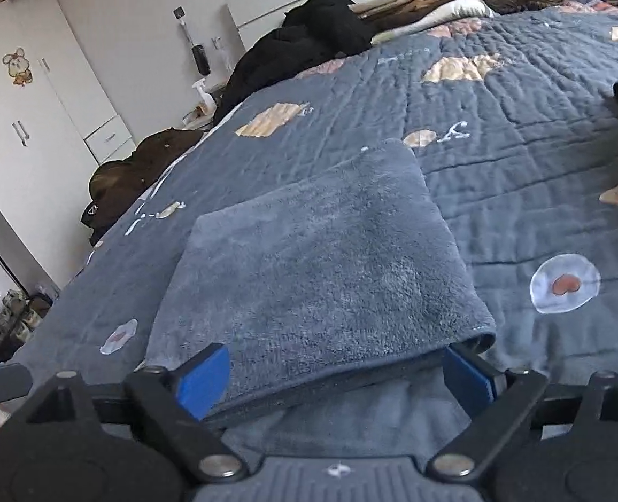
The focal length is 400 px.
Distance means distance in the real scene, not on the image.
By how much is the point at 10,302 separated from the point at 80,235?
1.955 feet

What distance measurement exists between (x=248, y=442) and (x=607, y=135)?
0.556 meters

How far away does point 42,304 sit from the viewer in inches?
75.26

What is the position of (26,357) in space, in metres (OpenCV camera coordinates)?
(-0.552, 0.201, 0.608)

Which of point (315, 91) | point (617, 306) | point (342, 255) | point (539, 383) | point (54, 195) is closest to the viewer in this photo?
point (539, 383)

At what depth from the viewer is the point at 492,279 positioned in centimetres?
33.3

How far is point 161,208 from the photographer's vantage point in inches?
34.55

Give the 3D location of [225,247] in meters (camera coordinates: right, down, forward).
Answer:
(-0.104, -0.004, 0.484)

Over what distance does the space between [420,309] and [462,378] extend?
0.174m

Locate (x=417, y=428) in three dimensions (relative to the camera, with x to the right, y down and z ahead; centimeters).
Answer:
(7.6, 12.8, 25.8)

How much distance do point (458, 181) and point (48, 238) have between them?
215.9 cm

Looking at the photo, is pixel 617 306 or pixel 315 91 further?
pixel 315 91

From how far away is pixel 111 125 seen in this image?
2377 millimetres

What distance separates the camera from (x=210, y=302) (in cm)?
40.7

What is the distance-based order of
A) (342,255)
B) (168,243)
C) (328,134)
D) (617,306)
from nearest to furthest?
1. (617,306)
2. (342,255)
3. (168,243)
4. (328,134)

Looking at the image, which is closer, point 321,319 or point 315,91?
point 321,319

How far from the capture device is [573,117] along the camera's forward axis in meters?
0.475

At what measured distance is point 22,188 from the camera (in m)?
1.726

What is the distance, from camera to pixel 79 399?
0.240ft

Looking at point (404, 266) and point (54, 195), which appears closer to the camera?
point (404, 266)

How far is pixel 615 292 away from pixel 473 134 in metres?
0.372

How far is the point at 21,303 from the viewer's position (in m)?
1.826

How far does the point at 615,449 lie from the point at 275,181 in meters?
0.695
